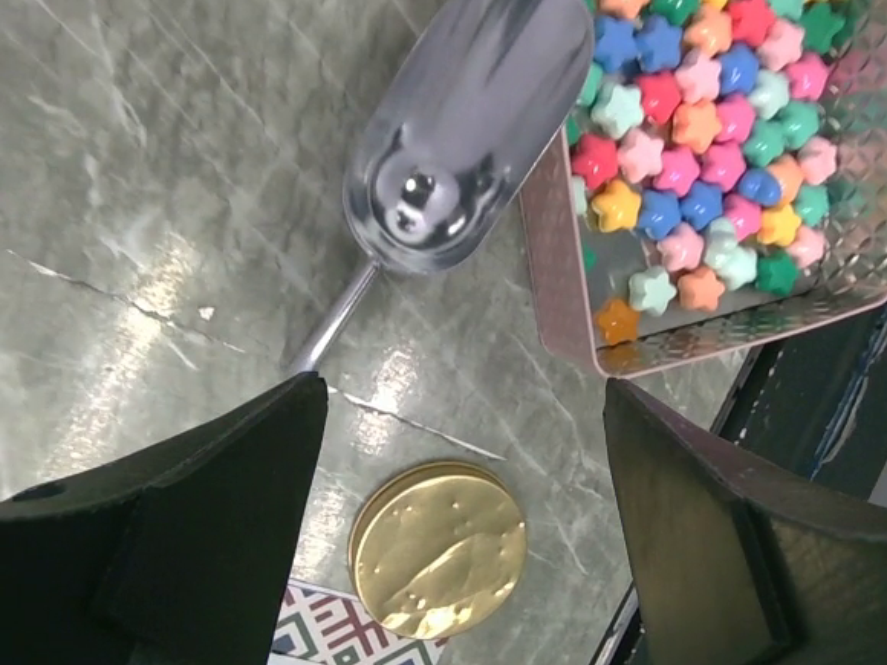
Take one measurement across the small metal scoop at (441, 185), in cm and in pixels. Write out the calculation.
Real size ≈ 5.6 cm
Endpoints: (363, 136), (494, 219)
Apparent size = √((494 − 363)² + (219 − 136)²) = 155 px
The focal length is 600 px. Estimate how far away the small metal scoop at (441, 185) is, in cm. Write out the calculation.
Depth = focal length × real size ÷ apparent size = 600 × 5.6 ÷ 155 = 21.7 cm
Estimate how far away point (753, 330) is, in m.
0.286
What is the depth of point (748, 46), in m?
0.283
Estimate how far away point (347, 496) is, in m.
0.267
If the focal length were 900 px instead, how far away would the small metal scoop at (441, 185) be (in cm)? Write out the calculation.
Depth = focal length × real size ÷ apparent size = 900 × 5.6 ÷ 155 = 32.5 cm
